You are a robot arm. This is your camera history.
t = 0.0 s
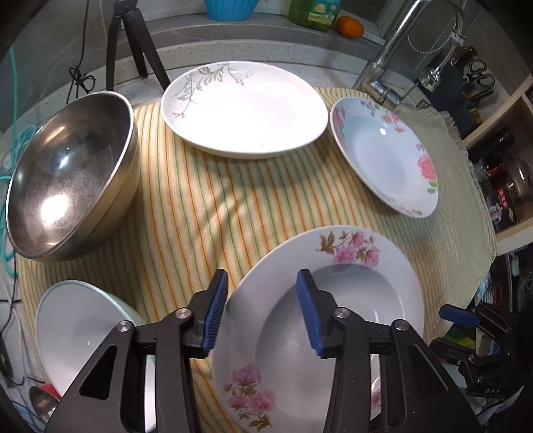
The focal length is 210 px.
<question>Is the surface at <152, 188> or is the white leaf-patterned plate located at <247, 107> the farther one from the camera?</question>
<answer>the white leaf-patterned plate located at <247, 107></answer>
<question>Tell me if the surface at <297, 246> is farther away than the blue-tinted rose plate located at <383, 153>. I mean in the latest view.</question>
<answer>no</answer>
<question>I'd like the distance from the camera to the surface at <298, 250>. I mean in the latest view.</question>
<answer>14.0 centimetres</answer>
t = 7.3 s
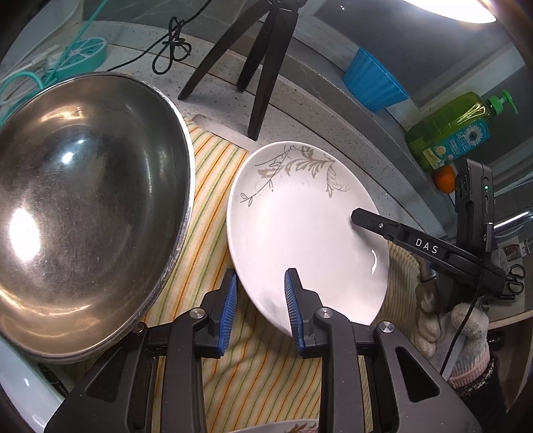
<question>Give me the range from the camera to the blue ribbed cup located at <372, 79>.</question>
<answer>21.3 centimetres</answer>
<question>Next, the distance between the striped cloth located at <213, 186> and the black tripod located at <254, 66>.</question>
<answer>18.3 centimetres</answer>
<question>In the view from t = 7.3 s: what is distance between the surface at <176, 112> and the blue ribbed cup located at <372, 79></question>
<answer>28.5 centimetres</answer>
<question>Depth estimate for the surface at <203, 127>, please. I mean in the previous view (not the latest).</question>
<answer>19.7 centimetres</answer>
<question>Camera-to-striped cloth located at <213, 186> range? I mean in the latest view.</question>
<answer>16.1 centimetres</answer>
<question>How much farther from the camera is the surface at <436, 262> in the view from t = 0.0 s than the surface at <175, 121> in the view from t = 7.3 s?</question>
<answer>12.0 centimetres</answer>
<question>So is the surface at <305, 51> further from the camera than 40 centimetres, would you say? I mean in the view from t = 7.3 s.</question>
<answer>no</answer>
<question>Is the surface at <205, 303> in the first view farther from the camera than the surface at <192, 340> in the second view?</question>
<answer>yes</answer>
